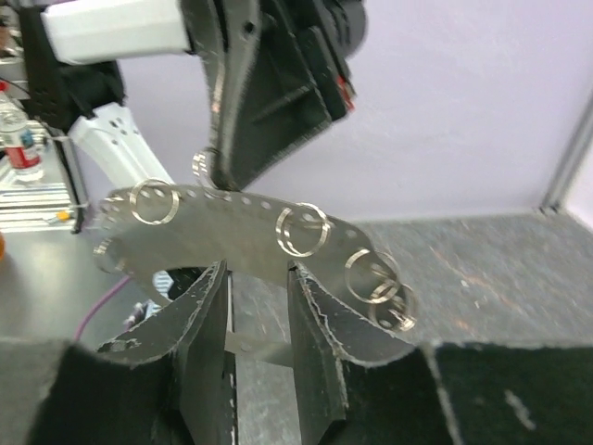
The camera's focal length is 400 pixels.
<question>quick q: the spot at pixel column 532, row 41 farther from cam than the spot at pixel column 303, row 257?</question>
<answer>Yep.</answer>
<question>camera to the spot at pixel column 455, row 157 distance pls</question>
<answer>Around 33.8 inches.</answer>
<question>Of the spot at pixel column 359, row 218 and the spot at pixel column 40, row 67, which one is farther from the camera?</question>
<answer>The spot at pixel column 359, row 218.</answer>
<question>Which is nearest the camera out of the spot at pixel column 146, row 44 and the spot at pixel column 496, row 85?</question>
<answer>The spot at pixel column 146, row 44.</answer>
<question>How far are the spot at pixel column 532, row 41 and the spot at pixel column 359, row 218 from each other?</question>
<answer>Around 17.1 inches.</answer>
